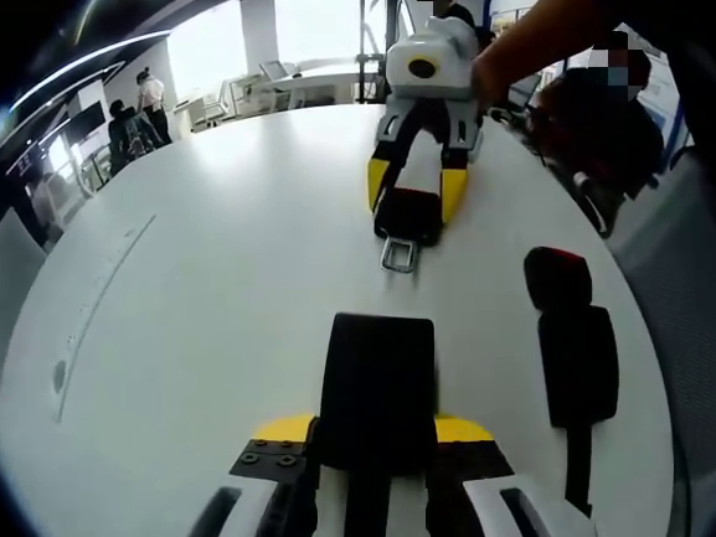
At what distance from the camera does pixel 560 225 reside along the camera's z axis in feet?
0.724

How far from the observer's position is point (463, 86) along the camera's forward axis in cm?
17.8

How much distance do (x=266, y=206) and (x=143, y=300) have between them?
157mm

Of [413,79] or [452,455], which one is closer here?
[452,455]

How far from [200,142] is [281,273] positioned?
54.5 centimetres

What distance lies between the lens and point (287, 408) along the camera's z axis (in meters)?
0.126

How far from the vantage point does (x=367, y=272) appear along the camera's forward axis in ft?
0.615

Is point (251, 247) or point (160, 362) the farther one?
point (251, 247)

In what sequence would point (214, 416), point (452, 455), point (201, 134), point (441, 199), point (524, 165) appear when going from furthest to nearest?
1. point (201, 134)
2. point (524, 165)
3. point (441, 199)
4. point (214, 416)
5. point (452, 455)

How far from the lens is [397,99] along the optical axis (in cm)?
22.8

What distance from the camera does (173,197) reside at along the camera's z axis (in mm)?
310

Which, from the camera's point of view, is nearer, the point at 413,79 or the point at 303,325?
the point at 303,325

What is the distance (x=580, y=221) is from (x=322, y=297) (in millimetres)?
302

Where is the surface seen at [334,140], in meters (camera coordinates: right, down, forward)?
(-0.037, -0.196, 0.368)

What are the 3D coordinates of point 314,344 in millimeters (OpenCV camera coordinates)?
(-26, 45, 152)

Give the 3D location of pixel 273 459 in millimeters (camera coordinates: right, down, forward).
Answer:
(-28, 61, 65)

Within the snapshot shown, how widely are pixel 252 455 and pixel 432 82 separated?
10.95 inches

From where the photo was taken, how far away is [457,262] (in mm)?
189

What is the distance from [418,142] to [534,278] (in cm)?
28.0

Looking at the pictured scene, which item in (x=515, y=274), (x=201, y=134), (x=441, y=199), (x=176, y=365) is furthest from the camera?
(x=201, y=134)

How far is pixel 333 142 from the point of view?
14.39 inches

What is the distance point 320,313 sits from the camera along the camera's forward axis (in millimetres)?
167

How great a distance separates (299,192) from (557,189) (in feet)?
1.100
